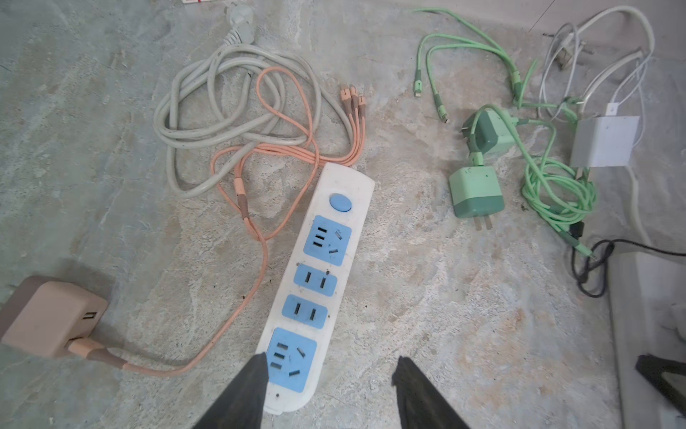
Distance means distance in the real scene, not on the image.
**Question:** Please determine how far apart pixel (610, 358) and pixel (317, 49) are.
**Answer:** Approximately 45.1 centimeters

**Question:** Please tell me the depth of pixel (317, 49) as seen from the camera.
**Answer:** Approximately 29.8 centimeters

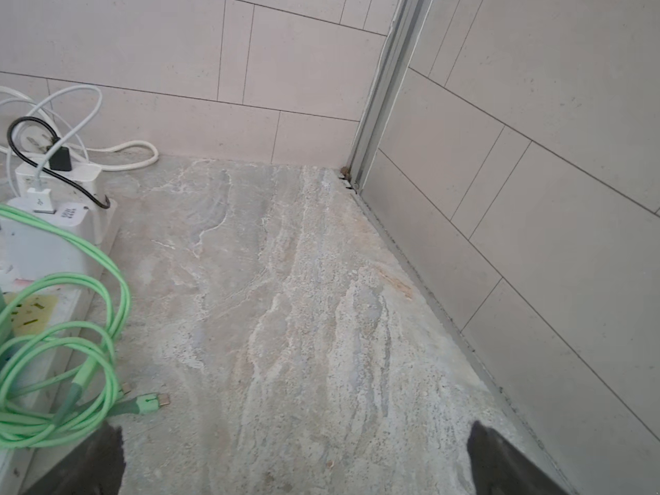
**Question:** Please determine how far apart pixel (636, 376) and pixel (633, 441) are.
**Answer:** Approximately 4.8 centimeters

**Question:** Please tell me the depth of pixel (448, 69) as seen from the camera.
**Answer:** Approximately 47.8 centimeters

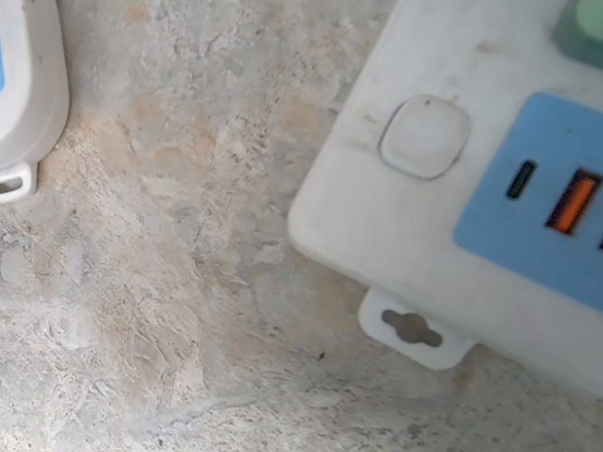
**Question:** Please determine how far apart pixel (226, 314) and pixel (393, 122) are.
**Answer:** Approximately 6.8 centimeters

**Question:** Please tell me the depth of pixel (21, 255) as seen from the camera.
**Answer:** Approximately 17.6 centimeters

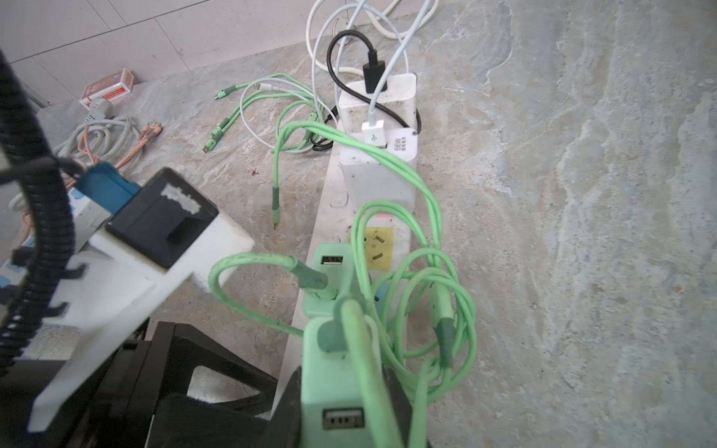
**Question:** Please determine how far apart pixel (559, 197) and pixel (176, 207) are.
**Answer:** Approximately 26.6 centimeters

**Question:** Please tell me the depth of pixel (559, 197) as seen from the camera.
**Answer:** Approximately 20.7 centimeters

